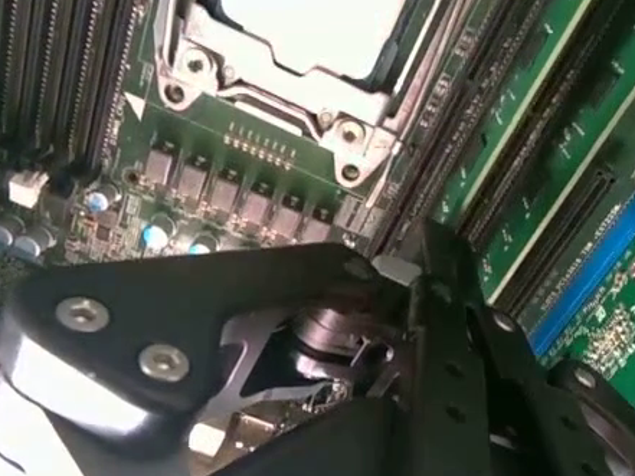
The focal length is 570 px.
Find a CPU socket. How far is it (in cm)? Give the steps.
Position in the image: (321, 38)
Edges: (159, 64), (437, 64)
Size in the image = 437 - 159 = 278 px
True size ~ 7.8 cm
Distance = focal length * true size / size in the image = 570 * 7.8 / 278 = 16.0 cm
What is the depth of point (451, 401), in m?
0.088
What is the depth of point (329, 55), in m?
0.154
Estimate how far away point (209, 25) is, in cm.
15.0
